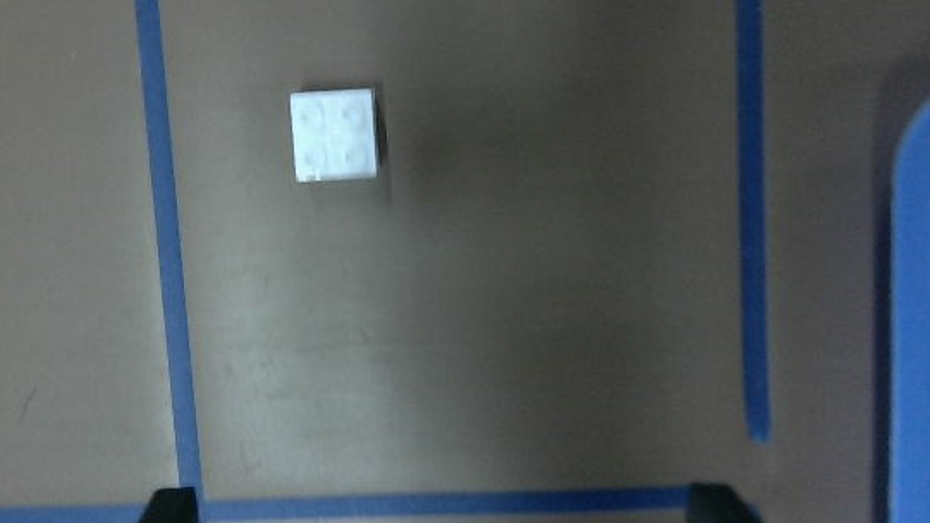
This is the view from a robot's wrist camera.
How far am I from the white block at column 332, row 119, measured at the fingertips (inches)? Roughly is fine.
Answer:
Roughly 7 in
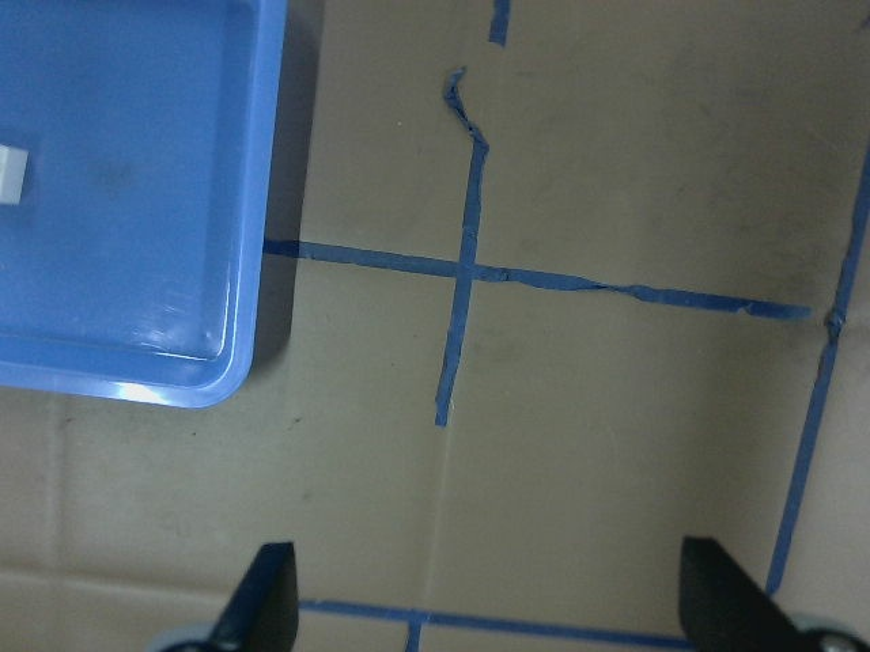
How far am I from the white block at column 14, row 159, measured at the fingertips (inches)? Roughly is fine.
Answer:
Roughly 15 in
